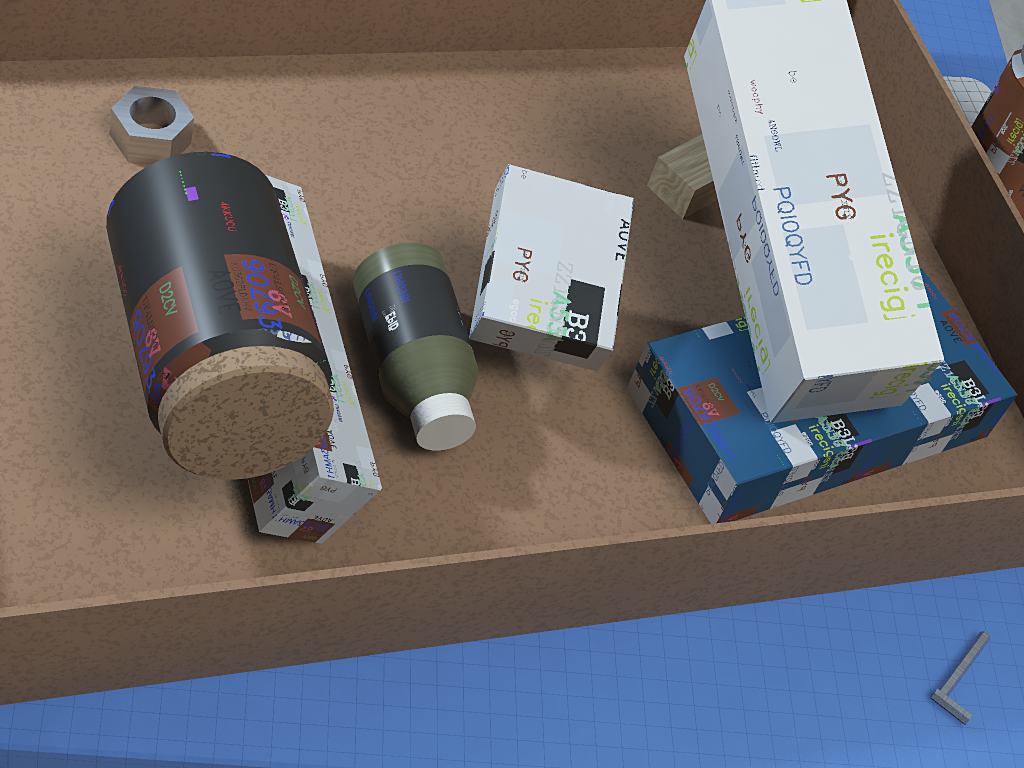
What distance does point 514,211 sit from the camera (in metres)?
0.911

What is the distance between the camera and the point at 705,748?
841 mm

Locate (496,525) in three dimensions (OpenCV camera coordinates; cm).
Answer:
(-0.8, 7.0, 88.8)

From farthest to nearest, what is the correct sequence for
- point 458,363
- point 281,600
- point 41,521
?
point 458,363 > point 41,521 > point 281,600

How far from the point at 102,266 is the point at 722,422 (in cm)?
32.9

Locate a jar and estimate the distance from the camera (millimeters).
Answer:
[219, 316], 766 millimeters

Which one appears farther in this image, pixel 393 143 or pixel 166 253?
pixel 393 143

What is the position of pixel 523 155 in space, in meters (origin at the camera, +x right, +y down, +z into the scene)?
(0.007, -0.133, 1.052)

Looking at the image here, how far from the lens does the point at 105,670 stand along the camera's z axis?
777 mm

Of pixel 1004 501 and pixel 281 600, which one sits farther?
pixel 1004 501

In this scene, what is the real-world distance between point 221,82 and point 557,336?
0.280 m

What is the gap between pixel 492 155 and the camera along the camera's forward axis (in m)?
1.046

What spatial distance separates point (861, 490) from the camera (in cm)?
95.3

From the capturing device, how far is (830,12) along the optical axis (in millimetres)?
926

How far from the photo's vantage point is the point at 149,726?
0.787m

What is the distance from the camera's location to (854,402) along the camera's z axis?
90.4 centimetres

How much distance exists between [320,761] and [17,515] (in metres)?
0.183

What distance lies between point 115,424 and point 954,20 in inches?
26.23
